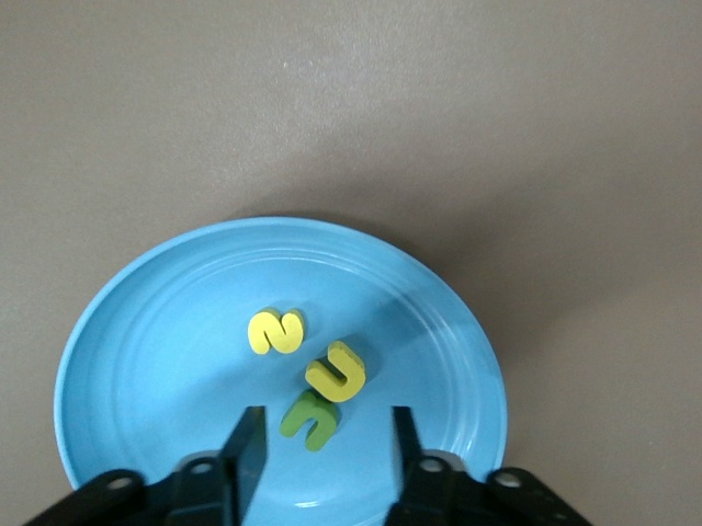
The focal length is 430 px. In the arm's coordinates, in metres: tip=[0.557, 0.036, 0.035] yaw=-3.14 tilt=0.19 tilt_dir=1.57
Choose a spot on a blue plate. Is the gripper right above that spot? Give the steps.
Blue plate: at (161, 373)
Going straight down, the gripper lands at: (331, 387)
Error right in the picture ~ -0.080 m
Error up in the picture ~ 0.004 m
Picture right, in the arm's axes = (cos(yaw), sin(yaw)) = (cos(-3.14), sin(-3.14)) = (-1.000, -0.002)
Picture up, in the arm's axes = (-sin(yaw), cos(yaw)) = (0.002, -1.000)
Move = error right * picture right + error up * picture up = -0.080 * (-1.000, -0.002) + 0.004 * (0.002, -1.000) = (0.080, -0.004) m
New position = tip + move = (0.557, 0.036) + (0.080, -0.004) = (0.637, 0.032) m
Distance to move = sqrt(0.080**2 + (-0.004)**2) = 0.080 m
Lined up (within 0.02 m)? 0.080 >= 0.02, so no
